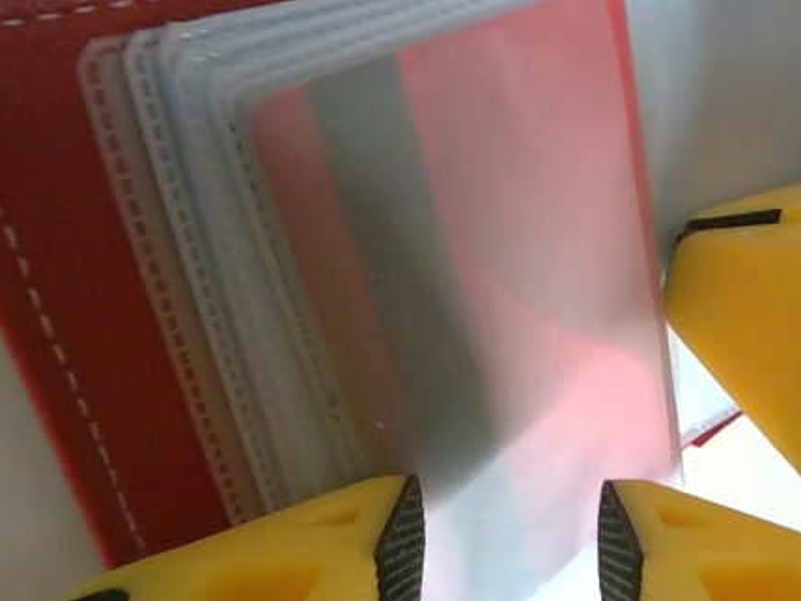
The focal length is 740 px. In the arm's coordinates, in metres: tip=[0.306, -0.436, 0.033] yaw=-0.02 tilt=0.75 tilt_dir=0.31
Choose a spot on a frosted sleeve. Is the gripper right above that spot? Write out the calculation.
Frosted sleeve: pixel (467, 351)
Spot straight below the gripper: (470, 484)
Error right in the picture ~ 0.000 m
Error up in the picture ~ 0.020 m
Picture right, in the arm's axes = (cos(yaw), sin(yaw)) = (cos(-0.02), sin(-0.02)) = (1.000, -0.020)
Picture up, in the arm's axes = (-sin(yaw), cos(yaw)) = (0.020, 1.000)
Move = error right * picture right + error up * picture up = 0.000 * (1.000, -0.020) + 0.020 * (0.020, 1.000) = (0.000, 0.020) m
Goal = tip + move = (0.306, -0.436) + (0.000, 0.020) = (0.306, -0.416) m
Distance to move = sqrt(0.000**2 + 0.020**2) = 0.02000 m
Lined up (within 0.02 m)? 0.02000 >= 0.02, so no
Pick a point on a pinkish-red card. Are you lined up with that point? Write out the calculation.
Pinkish-red card: pixel (542, 165)
Spot straight below the gripper: (470, 484)
Error right in the picture ~ 0.011 m
Error up in the picture ~ 0.042 m
Picture right, in the arm's axes = (cos(yaw), sin(yaw)) = (cos(-0.02), sin(-0.02)) = (1.000, -0.020)
Picture up, in the arm's axes = (-sin(yaw), cos(yaw)) = (0.020, 1.000)
Move = error right * picture right + error up * picture up = 0.011 * (1.000, -0.020) + 0.042 * (0.020, 1.000) = (0.012, 0.042) m
Goal = tip + move = (0.306, -0.436) + (0.012, 0.042) = (0.318, -0.394) m
Distance to move = sqrt(0.012**2 + 0.042**2) = 0.044 m
Lined up (within 0.02 m)? 0.044 >= 0.02, so no
